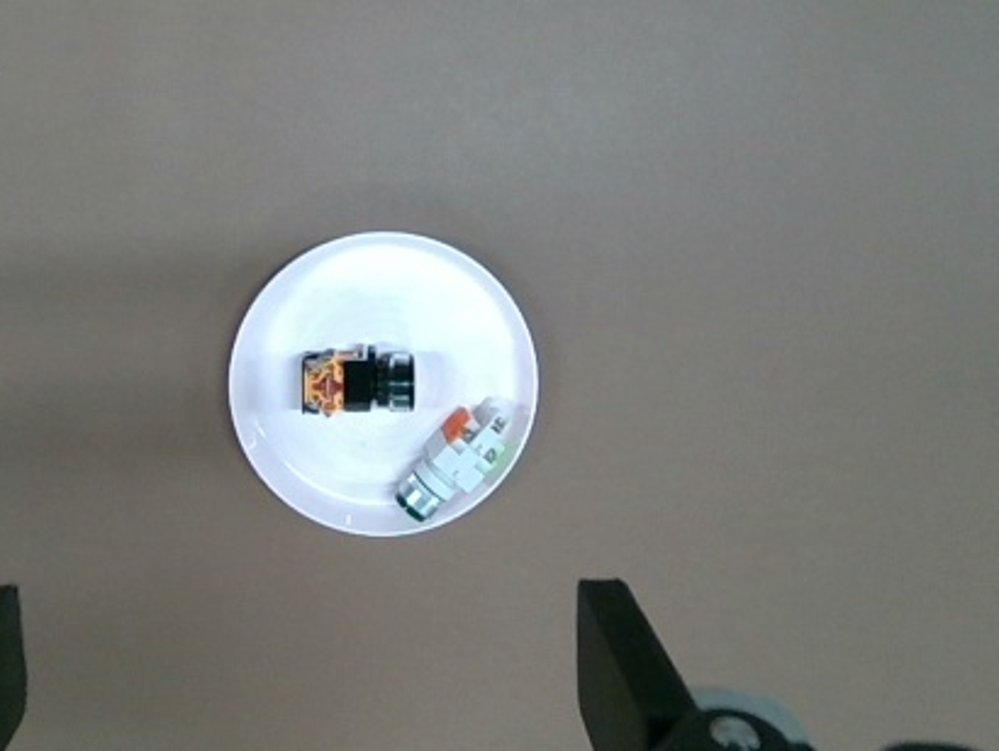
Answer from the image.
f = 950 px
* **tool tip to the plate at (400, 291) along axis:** 41 cm
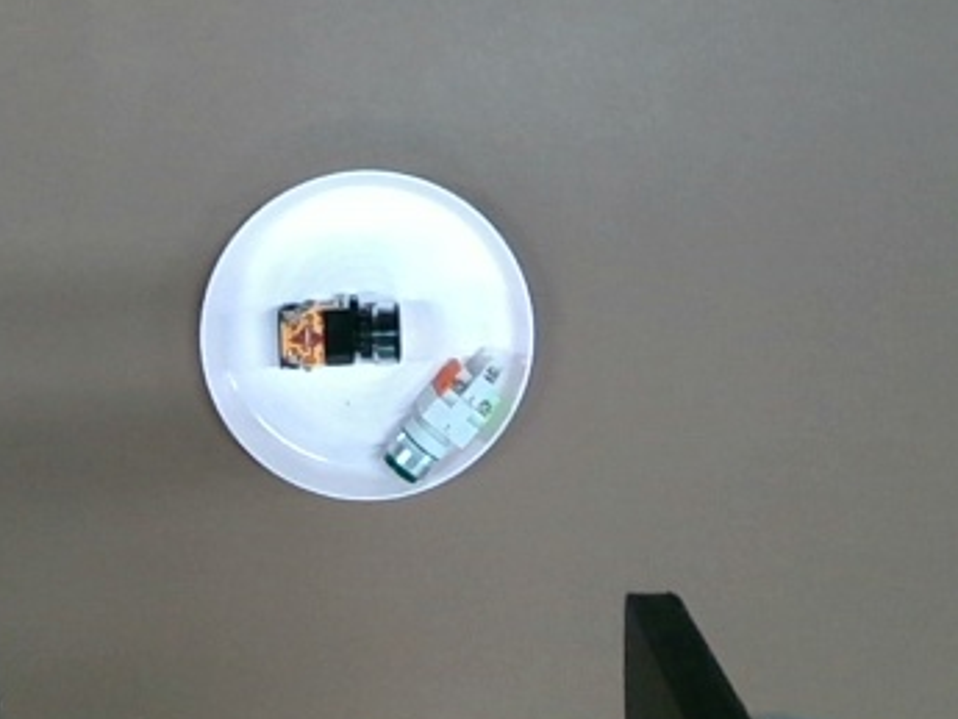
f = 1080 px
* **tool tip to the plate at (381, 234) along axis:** 45 cm
